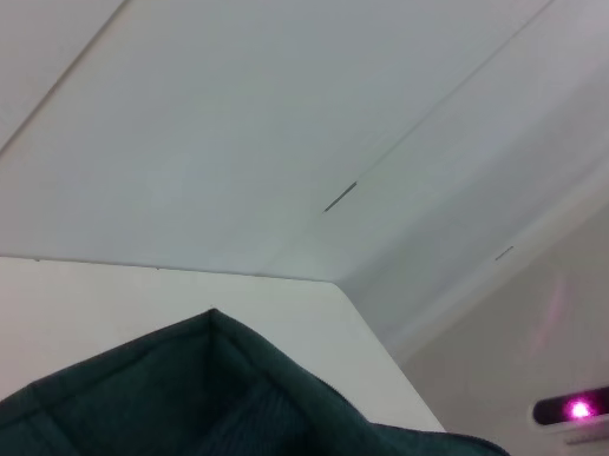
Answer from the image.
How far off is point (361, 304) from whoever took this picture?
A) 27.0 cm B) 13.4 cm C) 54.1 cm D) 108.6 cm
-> D
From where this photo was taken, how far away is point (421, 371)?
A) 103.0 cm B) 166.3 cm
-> B
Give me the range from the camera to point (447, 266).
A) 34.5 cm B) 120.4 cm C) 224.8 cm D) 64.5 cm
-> B
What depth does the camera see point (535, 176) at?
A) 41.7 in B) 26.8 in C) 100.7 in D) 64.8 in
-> A
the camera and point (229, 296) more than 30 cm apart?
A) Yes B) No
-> A
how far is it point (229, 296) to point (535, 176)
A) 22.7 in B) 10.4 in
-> A
